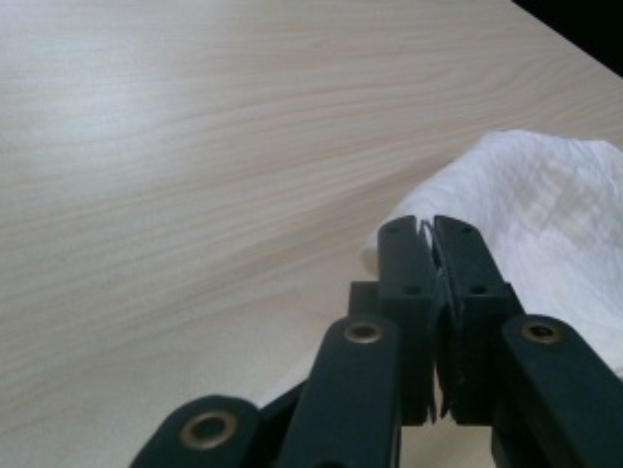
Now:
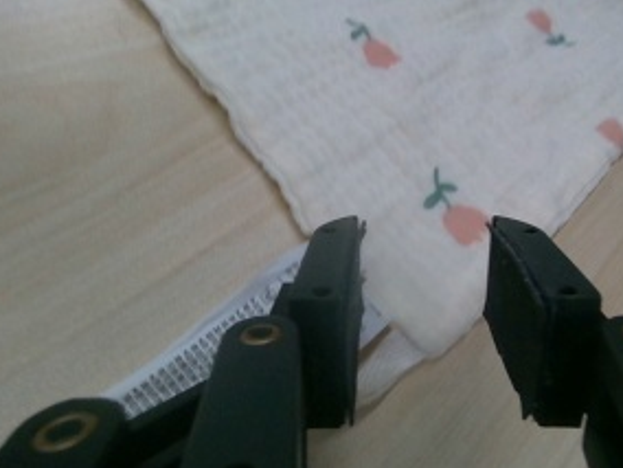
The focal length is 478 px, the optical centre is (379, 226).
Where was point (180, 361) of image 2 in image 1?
out of view
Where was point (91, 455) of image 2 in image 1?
on the gripper
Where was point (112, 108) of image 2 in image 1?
[190, 381]
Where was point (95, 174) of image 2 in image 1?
hidden
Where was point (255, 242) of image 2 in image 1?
out of view
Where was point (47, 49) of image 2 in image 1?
[137, 316]
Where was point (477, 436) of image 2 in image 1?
out of view
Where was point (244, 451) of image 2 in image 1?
on the gripper
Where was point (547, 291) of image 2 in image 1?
on the gripper
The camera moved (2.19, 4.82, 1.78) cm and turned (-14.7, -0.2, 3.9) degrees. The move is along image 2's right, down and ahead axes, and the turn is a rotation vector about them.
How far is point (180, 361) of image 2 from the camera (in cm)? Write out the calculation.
Match in image 1: out of view, so can't triangulate
Depth: about 11.3 cm
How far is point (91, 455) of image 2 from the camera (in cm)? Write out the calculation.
Match in image 1: it moves with the camera, so can't triangulate
Depth: about 5.0 cm
